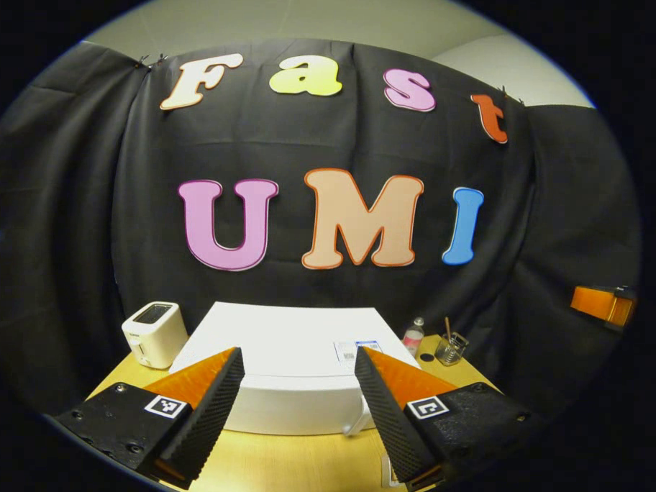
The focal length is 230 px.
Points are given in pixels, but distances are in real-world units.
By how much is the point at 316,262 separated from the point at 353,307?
193mm

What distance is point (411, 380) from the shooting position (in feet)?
0.31

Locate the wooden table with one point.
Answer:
[285, 465]

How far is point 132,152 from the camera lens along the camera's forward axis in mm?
529

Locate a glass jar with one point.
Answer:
(451, 348)

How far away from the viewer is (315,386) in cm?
26.1

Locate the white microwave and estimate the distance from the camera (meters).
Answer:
(293,347), 0.352 meters

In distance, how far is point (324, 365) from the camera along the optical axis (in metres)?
0.31

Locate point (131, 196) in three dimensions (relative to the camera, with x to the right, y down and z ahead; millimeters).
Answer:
(-651, -197, 548)

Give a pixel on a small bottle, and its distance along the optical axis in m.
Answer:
(413, 337), 0.582 m

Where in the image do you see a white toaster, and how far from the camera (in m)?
(154, 334), 0.434 m

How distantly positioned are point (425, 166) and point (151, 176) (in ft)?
2.83

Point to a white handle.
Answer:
(359, 421)

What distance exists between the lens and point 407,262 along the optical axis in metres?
0.64

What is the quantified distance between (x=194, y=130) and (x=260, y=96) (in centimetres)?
23.9

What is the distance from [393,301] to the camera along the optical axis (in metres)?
0.65

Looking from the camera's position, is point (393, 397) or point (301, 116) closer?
point (393, 397)

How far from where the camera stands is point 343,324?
452mm

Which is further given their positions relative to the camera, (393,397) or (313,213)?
(313,213)

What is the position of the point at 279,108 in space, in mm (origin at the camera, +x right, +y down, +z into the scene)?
(-126, -457, 546)

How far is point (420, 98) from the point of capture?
0.55 metres

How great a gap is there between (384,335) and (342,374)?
152 millimetres

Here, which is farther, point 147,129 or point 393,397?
point 147,129
